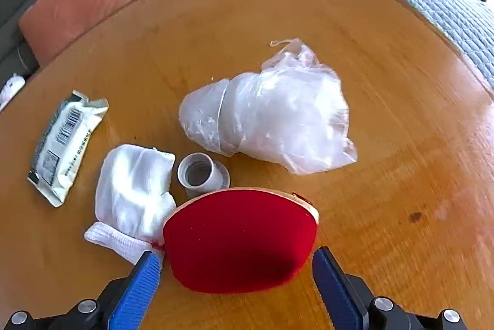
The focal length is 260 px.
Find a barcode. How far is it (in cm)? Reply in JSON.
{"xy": [68, 125], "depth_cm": 20.0}
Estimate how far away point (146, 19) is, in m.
0.271
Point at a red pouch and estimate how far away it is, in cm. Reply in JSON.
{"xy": [240, 232], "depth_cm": 12.6}
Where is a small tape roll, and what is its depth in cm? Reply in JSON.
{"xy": [201, 176], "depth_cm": 16.5}
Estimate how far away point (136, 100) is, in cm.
22.2
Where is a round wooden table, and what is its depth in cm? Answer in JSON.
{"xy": [404, 262], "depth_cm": 13.6}
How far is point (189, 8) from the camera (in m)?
0.257
